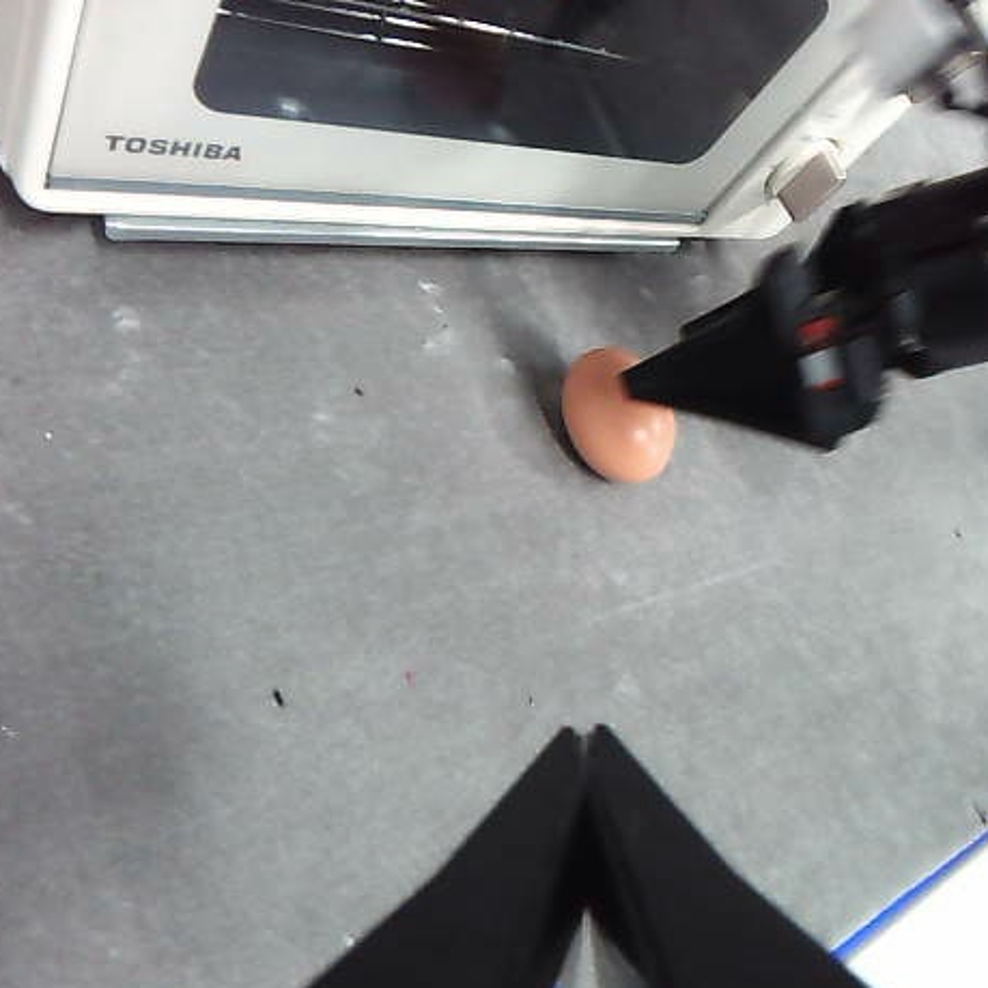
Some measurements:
What is the projected distance from the fingertips to the egg along the approach direction (cm)? Reply in plain English. Close to 27.6 cm.
How much left-right adjustment before the fingers are lined up with the egg (cm)? Reply in plain English. Looks like 1.3 cm to the right.
